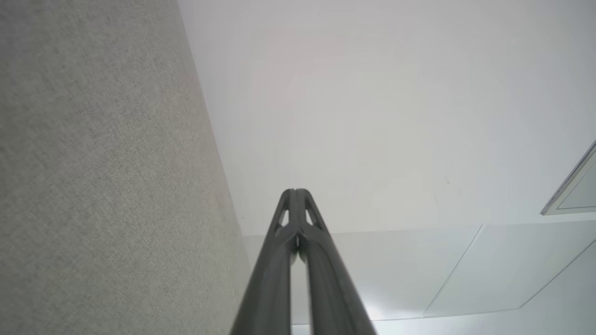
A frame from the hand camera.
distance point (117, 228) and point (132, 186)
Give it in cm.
~3.6 centimetres

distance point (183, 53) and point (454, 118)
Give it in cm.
~52.6 centimetres

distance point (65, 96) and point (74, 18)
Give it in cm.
~5.6 centimetres

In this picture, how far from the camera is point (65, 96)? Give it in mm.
Roughly 138 millimetres from the viewpoint.

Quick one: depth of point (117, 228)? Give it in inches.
Around 6.9 inches.

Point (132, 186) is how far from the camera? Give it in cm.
It's 19.3 centimetres away.

